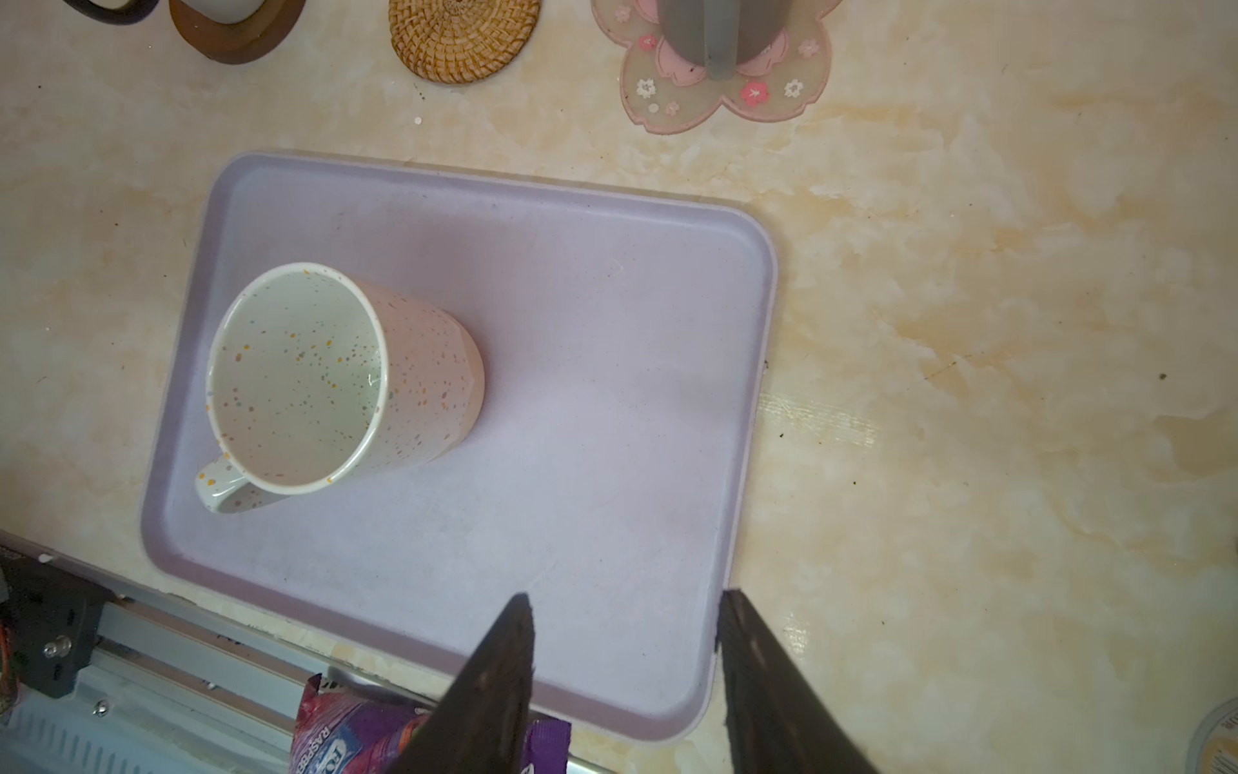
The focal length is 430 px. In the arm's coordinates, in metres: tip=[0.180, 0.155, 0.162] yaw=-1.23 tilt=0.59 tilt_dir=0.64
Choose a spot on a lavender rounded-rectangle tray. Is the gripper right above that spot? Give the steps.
Lavender rounded-rectangle tray: at (608, 294)
Spot straight below the gripper: (673, 494)
Offset right in the picture ≈ -0.036 m
Offset up in the picture ≈ 0.107 m
Picture right, in the arm's axes = (cos(yaw), sin(yaw)) = (cos(-1.23), sin(-1.23)) = (0.334, -0.942)
Picture up, in the arm's axes = (-sin(yaw), cos(yaw)) = (0.942, 0.334)
Move = offset right × picture right + offset up × picture up = -0.036 × (0.334, -0.942) + 0.107 × (0.942, 0.334) = (0.089, 0.070) m
Target = tip + move = (0.180, 0.155) + (0.089, 0.070) = (0.269, 0.225) m
Distance to move = √(0.089² + 0.070²) = 0.113 m
Lined up (within 0.02 m)? 0.113 ≥ 0.02, so no
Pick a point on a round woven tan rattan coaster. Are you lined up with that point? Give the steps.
Round woven tan rattan coaster: at (458, 41)
Spot straight below the gripper: (673, 494)
Offset right in the picture ≈ -0.135 m
Offset up in the picture ≈ 0.268 m
Picture right, in the arm's axes = (cos(yaw), sin(yaw)) = (cos(-1.23), sin(-1.23)) = (0.334, -0.942)
Picture up, in the arm's axes = (-sin(yaw), cos(yaw)) = (0.942, 0.334)
Move = offset right × picture right + offset up × picture up = -0.135 × (0.334, -0.942) + 0.268 × (0.942, 0.334) = (0.207, 0.217) m
Target = tip + move = (0.180, 0.155) + (0.207, 0.217) = (0.387, 0.372) m
Distance to move = √(0.207² + 0.217²) = 0.300 m
Lined up (within 0.02 m)? 0.300 ≥ 0.02, so no
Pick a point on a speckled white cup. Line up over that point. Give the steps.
Speckled white cup: at (345, 380)
Spot straight below the gripper: (673, 494)
Offset right in the picture ≈ -0.185 m
Offset up in the picture ≈ 0.060 m
Picture right, in the arm's axes = (cos(yaw), sin(yaw)) = (cos(-1.23), sin(-1.23)) = (0.334, -0.942)
Picture up, in the arm's axes = (-sin(yaw), cos(yaw)) = (0.942, 0.334)
Move = offset right × picture right + offset up × picture up = -0.185 × (0.334, -0.942) + 0.060 × (0.942, 0.334) = (-0.005, 0.194) m
Target = tip + move = (0.180, 0.155) + (-0.005, 0.194) = (0.175, 0.349) m
Distance to move = √((-0.005)² + 0.194²) = 0.194 m
Lined up before the move (within 0.02 m)? 0.194 ≥ 0.02, so no
